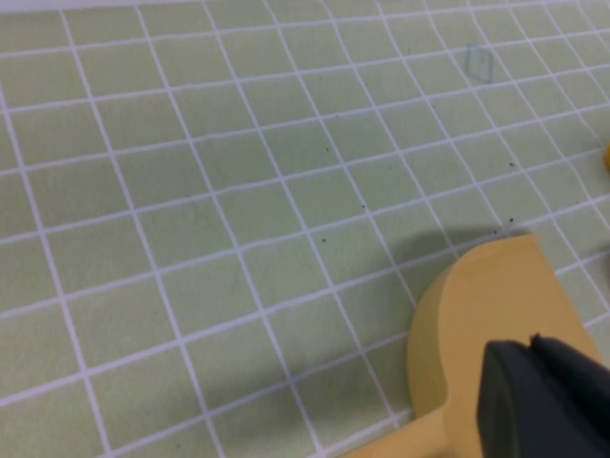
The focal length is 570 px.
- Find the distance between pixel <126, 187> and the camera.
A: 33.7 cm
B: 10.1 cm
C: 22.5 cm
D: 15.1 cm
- A
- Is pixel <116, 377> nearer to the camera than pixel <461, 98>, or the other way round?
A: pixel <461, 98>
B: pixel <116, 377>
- B
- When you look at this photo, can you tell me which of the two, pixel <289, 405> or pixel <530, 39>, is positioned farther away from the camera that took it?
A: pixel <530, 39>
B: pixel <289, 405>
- A
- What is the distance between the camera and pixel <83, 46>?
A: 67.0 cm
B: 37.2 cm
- B
